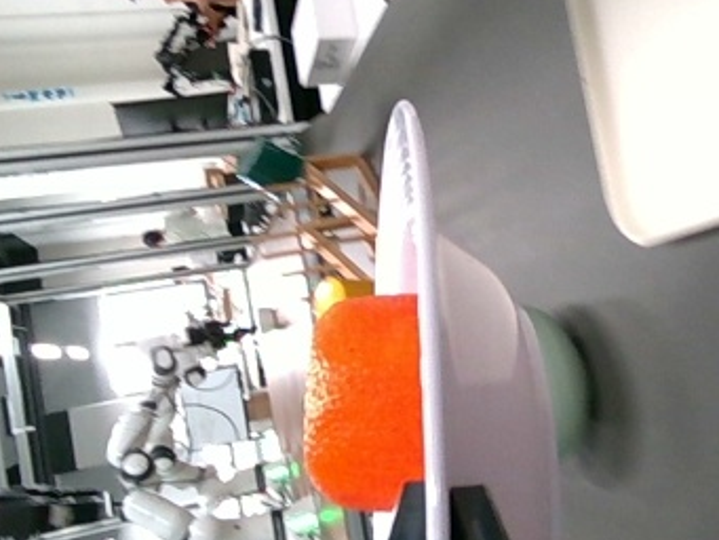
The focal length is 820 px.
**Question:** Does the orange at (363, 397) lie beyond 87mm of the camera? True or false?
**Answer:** true

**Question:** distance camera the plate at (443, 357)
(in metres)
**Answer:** 0.153m

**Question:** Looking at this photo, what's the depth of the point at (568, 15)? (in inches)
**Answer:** 20.1in

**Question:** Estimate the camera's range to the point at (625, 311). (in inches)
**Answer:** 19.3in

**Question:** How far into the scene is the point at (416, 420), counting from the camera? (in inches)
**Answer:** 8.3in

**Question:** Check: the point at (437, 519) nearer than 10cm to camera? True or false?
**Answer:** false

